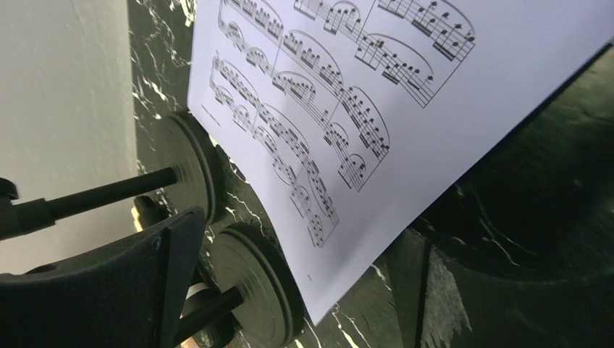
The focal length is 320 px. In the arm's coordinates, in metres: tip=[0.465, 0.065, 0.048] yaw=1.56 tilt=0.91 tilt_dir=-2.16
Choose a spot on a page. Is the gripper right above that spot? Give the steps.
Page: pixel (359, 94)
Spot straight below the gripper: (337, 192)
Gap right in the picture ≈ 0.010 m
Gap up in the picture ≈ 0.053 m
Picture right, in the arm's axes = (cos(yaw), sin(yaw)) = (cos(1.56), sin(1.56)) = (0.011, 1.000)
Picture up, in the arm's axes = (-sin(yaw), cos(yaw)) = (-1.000, 0.011)
Move = gap right * picture right + gap up * picture up = 0.010 * (0.011, 1.000) + 0.053 * (-1.000, 0.011) = (-0.053, 0.011) m
Goal = tip + move = (0.465, 0.065) + (-0.053, 0.011) = (0.412, 0.076) m
Distance to move = sqrt((-0.053)^2 + 0.011^2) = 0.054 m
Lined up (within 0.02 m)? 0.054 >= 0.02, so no
